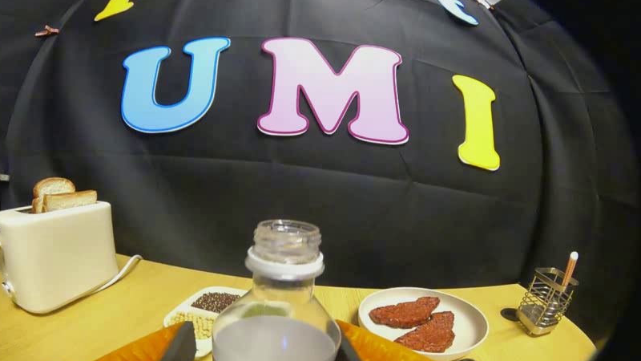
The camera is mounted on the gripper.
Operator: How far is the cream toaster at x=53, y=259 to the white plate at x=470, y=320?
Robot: Roughly 23.7 in.
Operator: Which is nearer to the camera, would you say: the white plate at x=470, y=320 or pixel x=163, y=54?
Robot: The white plate at x=470, y=320.
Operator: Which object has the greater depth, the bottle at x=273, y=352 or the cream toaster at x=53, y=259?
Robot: The cream toaster.
